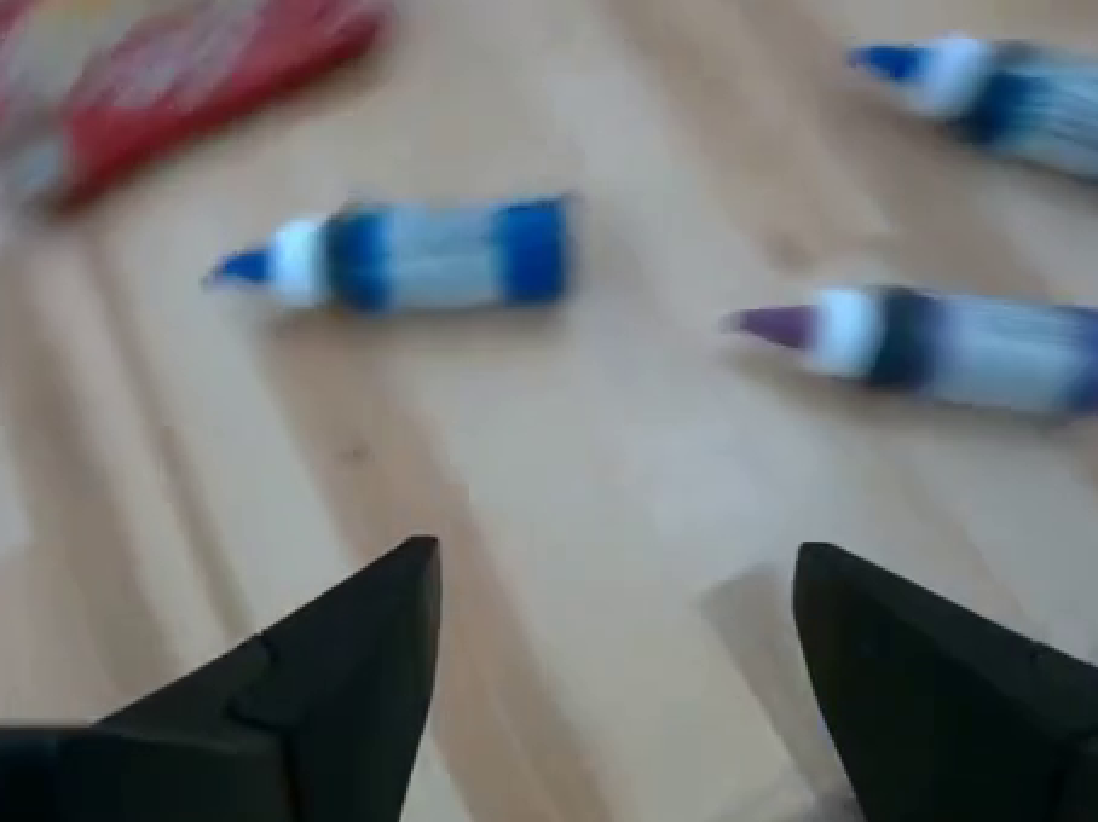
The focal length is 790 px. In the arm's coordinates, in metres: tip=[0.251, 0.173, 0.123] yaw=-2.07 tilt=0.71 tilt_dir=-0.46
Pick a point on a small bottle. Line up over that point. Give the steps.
Small bottle: at (1060, 110)
Spot straight below the gripper: (597, 658)
Error right in the image ≈ 0.161 m
Error up in the image ≈ 0.180 m
Image right, in the arm's axes = (cos(yaw), sin(yaw)) = (cos(-2.07), sin(-2.07)) = (-0.479, -0.878)
Image up, in the arm's axes = (-sin(yaw), cos(yaw)) = (0.878, -0.479)
Move = error right × image right + error up × image up = 0.161 × (-0.479, -0.878) + 0.180 × (0.878, -0.479) = (0.081, -0.228) m
New position = tip + move = (0.251, 0.173) + (0.081, -0.228) = (0.332, -0.055) m
Distance to move = √(0.081² + (-0.228)²) = 0.242 m
Lined up to begin with (within 0.02 m)? 0.242 ≥ 0.02, so no
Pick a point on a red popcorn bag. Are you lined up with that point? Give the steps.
Red popcorn bag: at (88, 83)
Spot straight below the gripper: (597, 658)
Error right in the image ≈ -0.187 m
Error up in the image ≈ 0.202 m
Image right, in the arm's axes = (cos(yaw), sin(yaw)) = (cos(-2.07), sin(-2.07)) = (-0.479, -0.878)
Image up, in the arm's axes = (-sin(yaw), cos(yaw)) = (0.878, -0.479)
Move = error right × image right + error up × image up = -0.187 × (-0.479, -0.878) + 0.202 × (0.878, -0.479) = (0.267, 0.067) m
New position = tip + move = (0.251, 0.173) + (0.267, 0.067) = (0.518, 0.240) m
Distance to move = √(0.267² + 0.067²) = 0.275 m
Lined up (within 0.02 m)? 0.275 ≥ 0.02, so no
